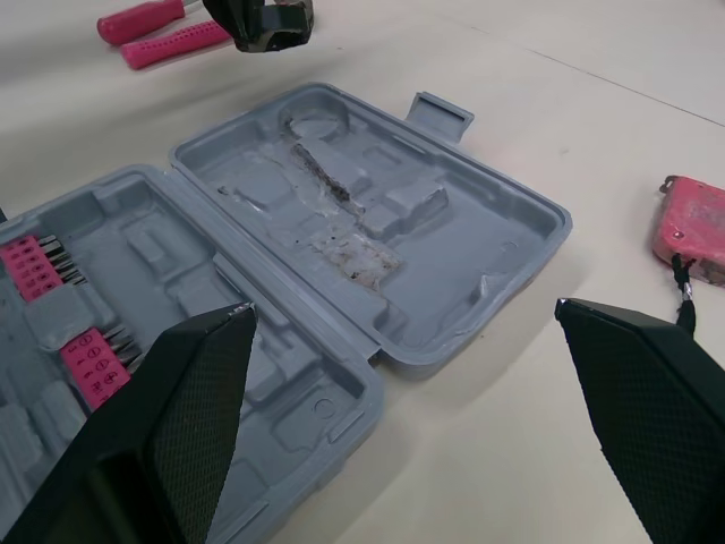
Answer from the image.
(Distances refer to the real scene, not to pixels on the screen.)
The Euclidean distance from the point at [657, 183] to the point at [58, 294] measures 32.5 centimetres.
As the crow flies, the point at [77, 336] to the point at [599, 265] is 24.2 centimetres.
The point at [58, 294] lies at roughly 19.2 centimetres from the camera.
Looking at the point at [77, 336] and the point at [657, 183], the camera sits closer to the point at [77, 336].
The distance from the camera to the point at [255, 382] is 17.1 centimetres.
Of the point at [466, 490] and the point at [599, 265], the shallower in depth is the point at [466, 490].
